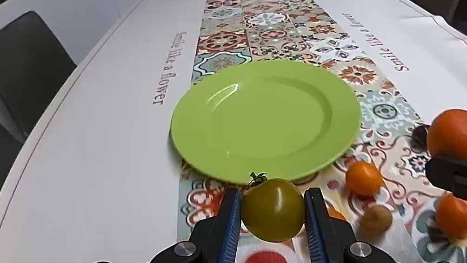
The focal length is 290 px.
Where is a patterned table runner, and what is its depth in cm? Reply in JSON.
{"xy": [276, 30], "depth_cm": 55.9}
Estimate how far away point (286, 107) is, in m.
0.353
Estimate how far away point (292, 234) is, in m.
0.114
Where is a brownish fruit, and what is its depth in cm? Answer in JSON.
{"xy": [376, 219], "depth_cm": 20.7}
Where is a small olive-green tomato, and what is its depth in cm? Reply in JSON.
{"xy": [273, 210], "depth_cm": 10.8}
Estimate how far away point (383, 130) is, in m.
0.317
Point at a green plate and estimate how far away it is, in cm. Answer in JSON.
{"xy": [265, 121], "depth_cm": 33.7}
